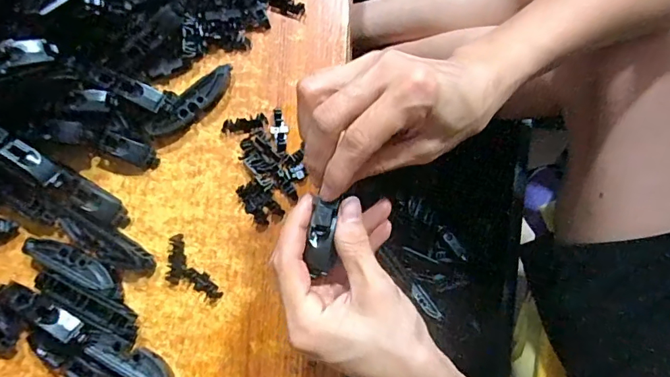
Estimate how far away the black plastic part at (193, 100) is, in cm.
36.0
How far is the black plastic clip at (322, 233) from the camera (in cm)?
25.7
